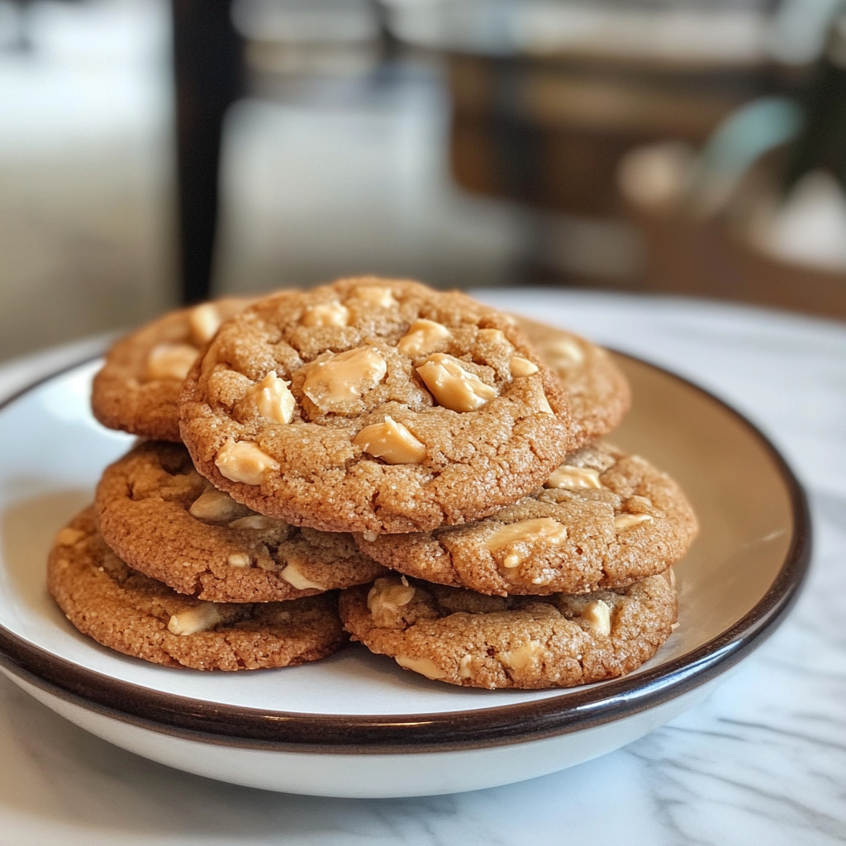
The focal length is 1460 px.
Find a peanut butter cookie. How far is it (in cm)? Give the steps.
Pixel: (373, 409)
Edges: (180, 401), (566, 415)
Apparent size = sqrt((566 - 180)**2 + (415 - 401)**2) = 386 px
Physical size ~ 8.5 cm
Depth = focal length * physical size / apparent size = 1460 * 8.5 / 386 = 32.2 cm
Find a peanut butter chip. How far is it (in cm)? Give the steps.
Pixel: (344, 378)
Edges: (306, 396), (384, 359)
Apparent size = sqrt((384 - 306)**2 + (396 - 359)**2) = 86 px
Physical size ~ 1.9 cm
Depth = focal length * physical size / apparent size = 1460 * 1.9 / 86 = 32.3 cm
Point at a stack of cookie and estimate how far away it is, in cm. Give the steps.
Pixel: (374, 496)
Edges: (105, 476), (694, 521)
Apparent size = sqrt((694 - 105)**2 + (521 - 476)**2) = 591 px
Physical size ~ 12.9 cm
Depth = focal length * physical size / apparent size = 1460 * 12.9 / 591 = 31.9 cm
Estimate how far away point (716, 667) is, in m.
0.299
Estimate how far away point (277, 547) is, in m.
0.318
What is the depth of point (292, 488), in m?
0.301
